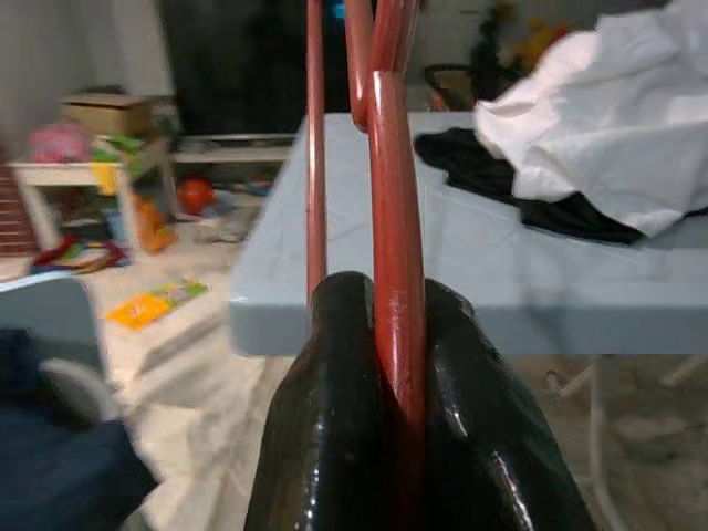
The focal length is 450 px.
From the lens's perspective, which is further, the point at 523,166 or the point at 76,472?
the point at 523,166

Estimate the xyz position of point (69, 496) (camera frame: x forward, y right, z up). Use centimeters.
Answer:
(32.2, -20.7, -16.3)

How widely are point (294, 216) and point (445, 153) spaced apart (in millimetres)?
220

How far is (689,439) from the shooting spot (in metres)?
1.08

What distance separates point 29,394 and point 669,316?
1.774 feet

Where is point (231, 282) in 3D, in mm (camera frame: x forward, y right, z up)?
(313, -88, -11)

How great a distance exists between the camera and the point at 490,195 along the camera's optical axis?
0.45 meters

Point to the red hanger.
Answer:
(392, 222)

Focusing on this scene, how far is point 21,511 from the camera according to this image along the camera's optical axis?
305 millimetres

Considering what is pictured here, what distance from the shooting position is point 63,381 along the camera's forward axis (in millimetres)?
439

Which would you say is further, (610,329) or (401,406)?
(610,329)

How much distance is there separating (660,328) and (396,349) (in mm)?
282

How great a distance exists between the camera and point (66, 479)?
332 mm

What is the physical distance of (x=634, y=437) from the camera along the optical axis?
42.54 inches

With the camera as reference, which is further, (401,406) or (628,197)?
(628,197)

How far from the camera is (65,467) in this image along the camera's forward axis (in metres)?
0.34

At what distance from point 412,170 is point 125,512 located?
1.267 ft

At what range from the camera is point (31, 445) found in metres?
0.36
